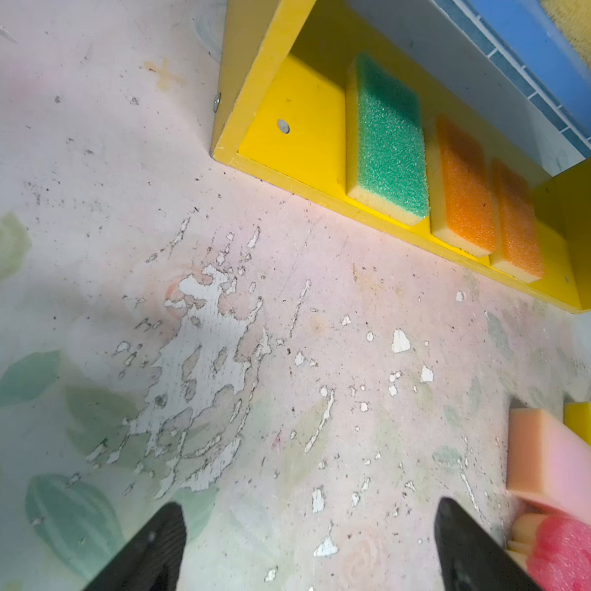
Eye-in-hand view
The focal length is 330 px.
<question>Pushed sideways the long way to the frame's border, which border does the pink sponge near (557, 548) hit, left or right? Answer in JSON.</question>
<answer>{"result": "left"}</answer>
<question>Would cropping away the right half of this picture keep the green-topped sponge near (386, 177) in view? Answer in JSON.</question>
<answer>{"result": "no"}</answer>
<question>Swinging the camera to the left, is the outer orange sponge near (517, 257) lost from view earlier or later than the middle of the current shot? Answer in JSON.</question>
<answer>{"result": "earlier"}</answer>
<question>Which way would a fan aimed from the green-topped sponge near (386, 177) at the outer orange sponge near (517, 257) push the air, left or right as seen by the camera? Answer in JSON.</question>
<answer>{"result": "right"}</answer>
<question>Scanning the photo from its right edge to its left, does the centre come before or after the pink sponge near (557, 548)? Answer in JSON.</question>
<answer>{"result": "after"}</answer>
